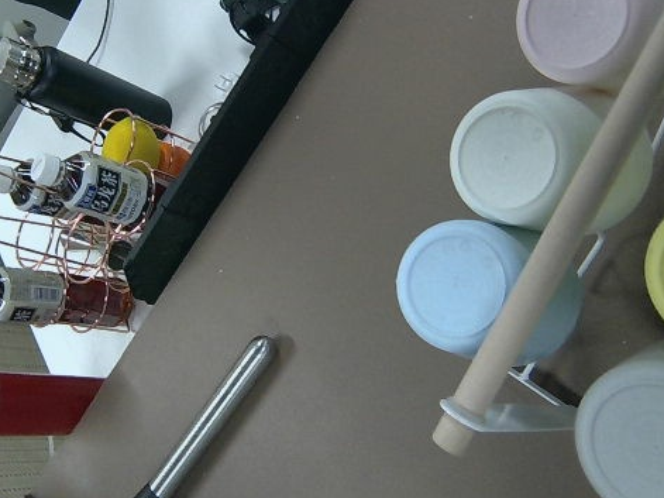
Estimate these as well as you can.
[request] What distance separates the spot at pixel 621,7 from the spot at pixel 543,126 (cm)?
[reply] 5.6
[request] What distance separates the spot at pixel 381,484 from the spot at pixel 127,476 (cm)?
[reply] 28.6
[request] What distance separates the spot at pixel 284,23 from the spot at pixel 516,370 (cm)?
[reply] 33.9
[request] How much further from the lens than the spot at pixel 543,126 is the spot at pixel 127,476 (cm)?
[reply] 35.6
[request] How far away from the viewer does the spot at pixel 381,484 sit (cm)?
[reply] 46.7
